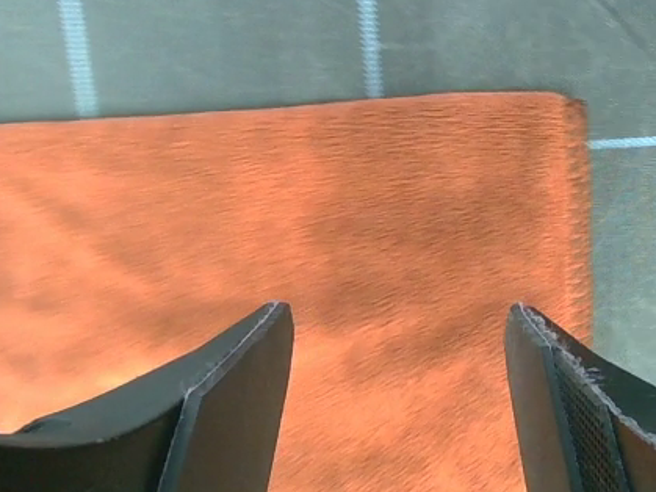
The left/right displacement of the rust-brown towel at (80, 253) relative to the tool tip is 0.115 meters to the left.
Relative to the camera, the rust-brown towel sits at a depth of 0.218 meters.
